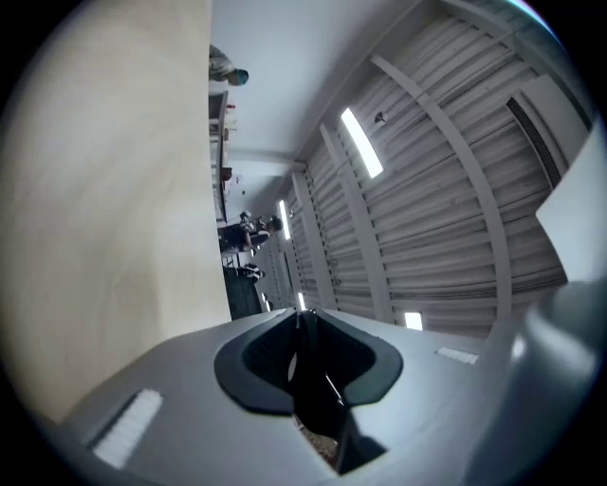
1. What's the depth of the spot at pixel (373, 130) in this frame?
198.9 cm.
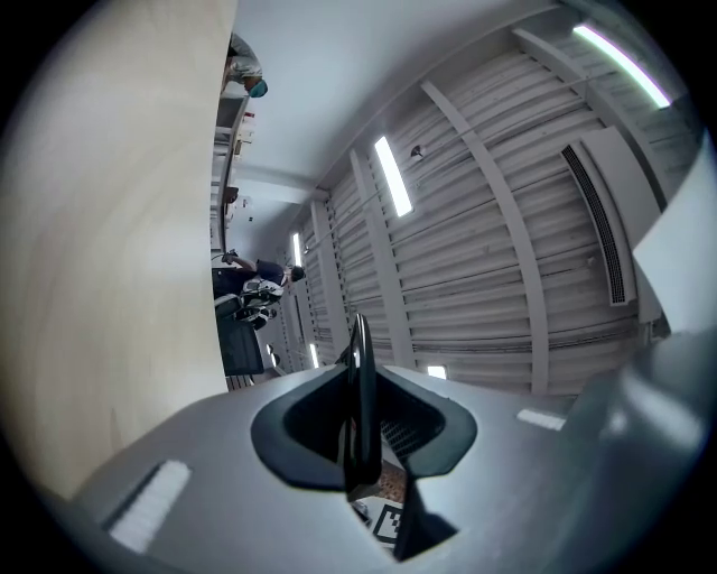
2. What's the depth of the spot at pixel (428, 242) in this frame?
219.5 cm.
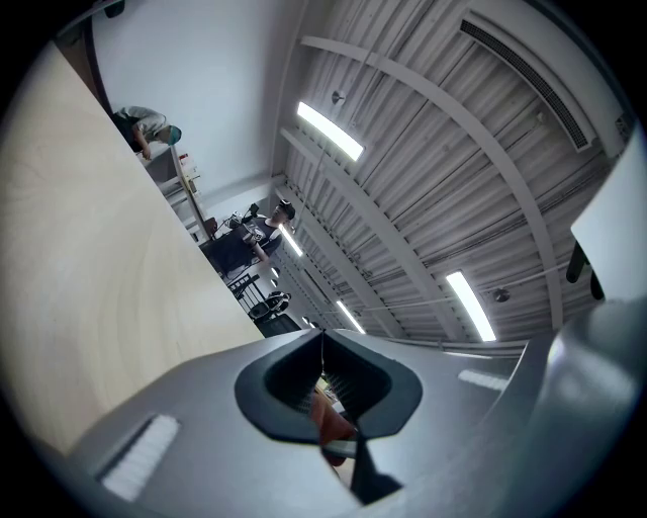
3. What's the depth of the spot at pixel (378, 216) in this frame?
234.6 cm.
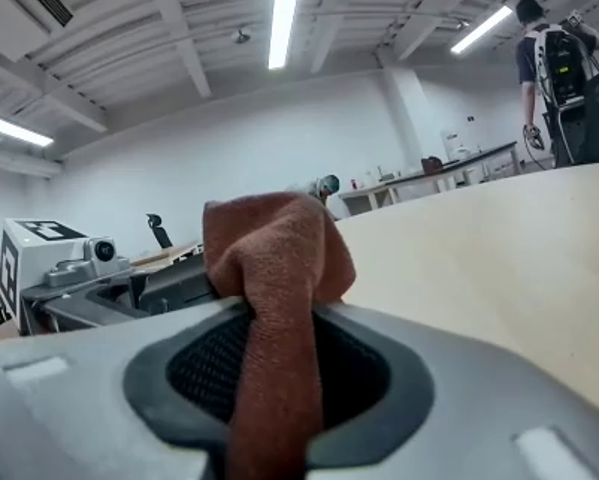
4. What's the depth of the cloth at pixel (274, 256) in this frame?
9.7 cm.
